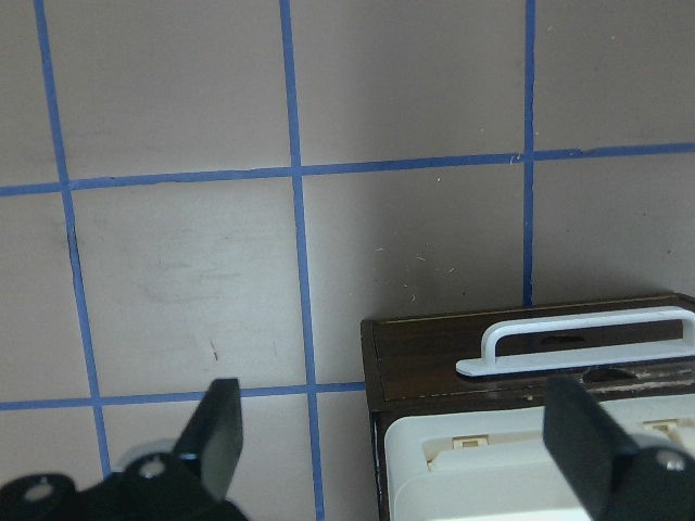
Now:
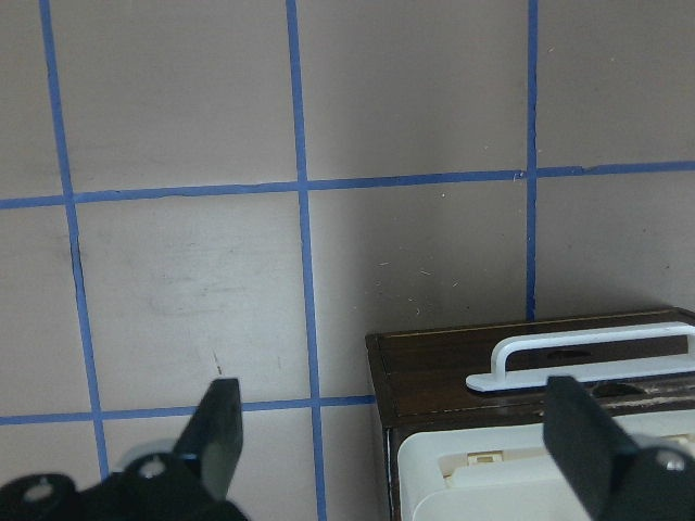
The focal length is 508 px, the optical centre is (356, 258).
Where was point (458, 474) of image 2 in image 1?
[441, 458]
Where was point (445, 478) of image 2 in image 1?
[428, 461]
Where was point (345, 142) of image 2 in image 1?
[339, 127]
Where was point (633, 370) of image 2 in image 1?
[628, 355]
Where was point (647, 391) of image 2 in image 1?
[639, 376]
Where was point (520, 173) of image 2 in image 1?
[517, 156]
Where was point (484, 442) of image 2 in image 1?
[471, 426]
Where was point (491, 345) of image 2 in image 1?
[482, 330]
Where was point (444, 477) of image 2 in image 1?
[427, 460]
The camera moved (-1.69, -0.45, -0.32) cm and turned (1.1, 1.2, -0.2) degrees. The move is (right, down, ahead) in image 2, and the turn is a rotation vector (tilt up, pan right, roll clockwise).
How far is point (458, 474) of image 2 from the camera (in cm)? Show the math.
In image 1: (441, 458)
Lens distortion: small
With the camera's turn undone = (441, 458) rotated by (-1.1, -1.2, 0.2) degrees = (430, 469)
Shift in x = 430 - 458 = -28 px
Pixels from centre = 430 - 356 = 74 px
Depth = (focal length · move right - pixels from centre · move ahead) / shift = (508 · (-1.69) - 74 · (-0.32)) / (-28) = (-858.52 - (-23.68)) / (-28) = -834.84 / (-28) = 29.8 cm
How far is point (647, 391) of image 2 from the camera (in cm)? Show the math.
In image 1: (639, 376)
Lens distortion: small
With the camera's turn undone = (639, 376) rotated by (-1.1, -1.2, 0.2) degrees = (626, 386)
Shift in x = 626 - 647 = -21 px
Pixels from centre = 626 - 356 = 270 px
Depth = (focal length · move right - pixels from centre · move ahead) / shift = (508 · (-1.69) - 270 · (-0.32)) / (-21) = (-858.52 - (-86.4)) / (-21) = -772.12 / (-21) = 36.8 cm
